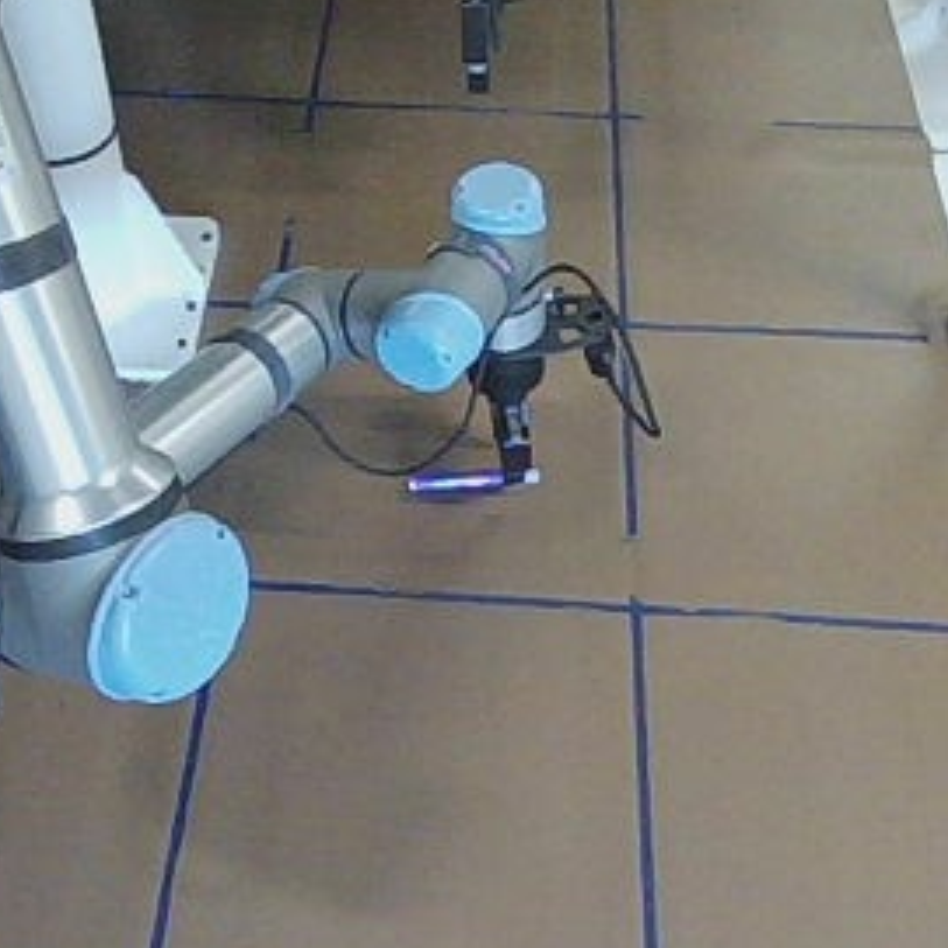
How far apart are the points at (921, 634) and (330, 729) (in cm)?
56.4
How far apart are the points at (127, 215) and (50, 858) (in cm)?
69.4
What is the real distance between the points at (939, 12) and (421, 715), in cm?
156.9
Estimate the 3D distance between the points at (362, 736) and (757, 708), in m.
0.361
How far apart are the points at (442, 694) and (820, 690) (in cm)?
34.6
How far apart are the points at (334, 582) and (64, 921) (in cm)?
40.7
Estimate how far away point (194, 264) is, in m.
1.475
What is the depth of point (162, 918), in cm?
105.9
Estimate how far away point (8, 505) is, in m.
0.747
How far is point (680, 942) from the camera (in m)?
1.047
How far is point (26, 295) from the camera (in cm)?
67.8
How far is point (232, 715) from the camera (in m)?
1.168
